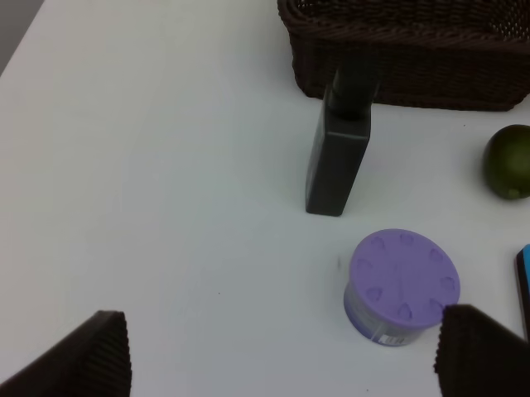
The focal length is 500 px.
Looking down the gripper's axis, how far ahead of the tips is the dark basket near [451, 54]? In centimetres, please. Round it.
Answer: Approximately 37 centimetres
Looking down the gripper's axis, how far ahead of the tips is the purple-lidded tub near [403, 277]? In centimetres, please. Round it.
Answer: Approximately 20 centimetres
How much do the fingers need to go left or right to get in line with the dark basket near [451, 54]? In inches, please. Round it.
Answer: 6 inches to the right
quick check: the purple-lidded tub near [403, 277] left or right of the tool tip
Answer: Right
